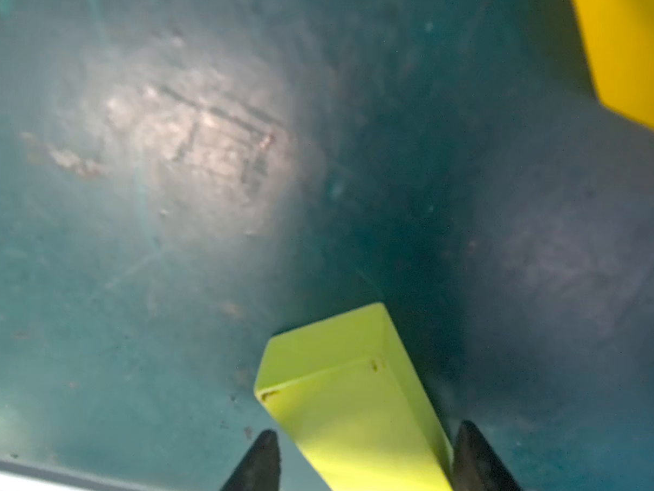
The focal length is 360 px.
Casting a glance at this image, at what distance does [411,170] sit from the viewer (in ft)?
0.22

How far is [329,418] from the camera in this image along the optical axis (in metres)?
0.08

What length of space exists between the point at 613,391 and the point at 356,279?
7.5 cm

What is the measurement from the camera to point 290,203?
73mm

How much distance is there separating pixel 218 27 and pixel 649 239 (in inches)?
3.44

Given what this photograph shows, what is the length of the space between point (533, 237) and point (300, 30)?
0.06 m

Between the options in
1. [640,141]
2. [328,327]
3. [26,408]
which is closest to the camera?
[640,141]

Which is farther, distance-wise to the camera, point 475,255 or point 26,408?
point 26,408

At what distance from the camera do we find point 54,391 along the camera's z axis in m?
0.11

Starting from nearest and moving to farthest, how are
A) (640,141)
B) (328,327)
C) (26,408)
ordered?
(640,141) < (328,327) < (26,408)

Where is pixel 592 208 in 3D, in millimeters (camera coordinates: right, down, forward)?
(51, -7, 65)

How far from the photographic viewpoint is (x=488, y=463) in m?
0.08

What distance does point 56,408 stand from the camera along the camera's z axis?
0.387ft

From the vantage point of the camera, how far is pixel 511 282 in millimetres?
76

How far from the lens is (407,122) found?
6.2 centimetres

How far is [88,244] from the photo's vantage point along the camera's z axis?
0.08 metres

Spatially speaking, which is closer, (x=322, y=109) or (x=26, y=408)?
(x=322, y=109)

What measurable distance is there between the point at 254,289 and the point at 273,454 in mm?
37

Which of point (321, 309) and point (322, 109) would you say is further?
point (321, 309)

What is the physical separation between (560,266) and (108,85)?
0.300 feet

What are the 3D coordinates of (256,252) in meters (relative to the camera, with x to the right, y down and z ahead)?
(-0.015, 0.001, 0.080)

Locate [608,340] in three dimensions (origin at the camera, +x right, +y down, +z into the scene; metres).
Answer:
(0.067, 0.021, 0.081)
